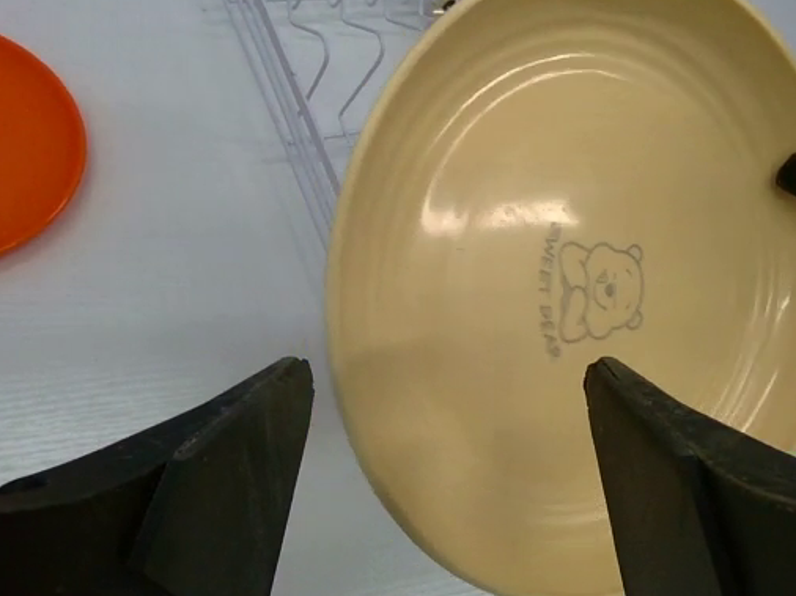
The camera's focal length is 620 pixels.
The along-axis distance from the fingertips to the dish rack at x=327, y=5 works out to 389 mm.
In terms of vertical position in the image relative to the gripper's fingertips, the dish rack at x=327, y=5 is further up.
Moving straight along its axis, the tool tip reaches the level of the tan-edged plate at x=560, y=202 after 64 mm.
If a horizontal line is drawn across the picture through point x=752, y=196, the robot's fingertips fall below it.
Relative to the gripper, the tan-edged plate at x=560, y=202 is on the right.
